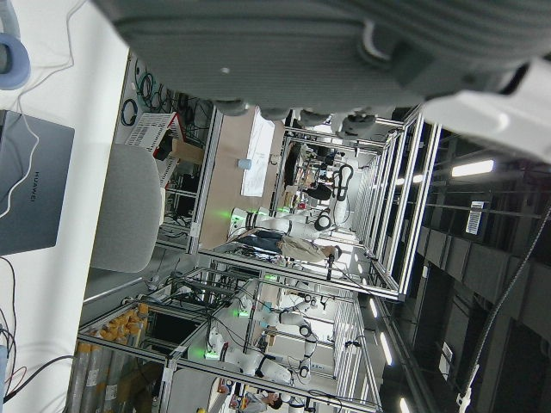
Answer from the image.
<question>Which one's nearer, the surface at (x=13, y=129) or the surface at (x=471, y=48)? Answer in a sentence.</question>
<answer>Comparing the surface at (x=13, y=129) and the surface at (x=471, y=48), the smaller distance from the camera belongs to the surface at (x=471, y=48).</answer>
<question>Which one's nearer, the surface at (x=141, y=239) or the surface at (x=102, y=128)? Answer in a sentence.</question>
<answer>Comparing the surface at (x=141, y=239) and the surface at (x=102, y=128), the smaller distance from the camera belongs to the surface at (x=102, y=128).</answer>
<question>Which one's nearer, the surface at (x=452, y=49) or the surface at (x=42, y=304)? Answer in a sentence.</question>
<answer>Comparing the surface at (x=452, y=49) and the surface at (x=42, y=304), the smaller distance from the camera belongs to the surface at (x=452, y=49).</answer>
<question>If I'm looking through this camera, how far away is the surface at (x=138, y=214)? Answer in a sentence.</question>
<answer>Seen from the camera, the surface at (x=138, y=214) lies at a depth of 117.7cm.</answer>
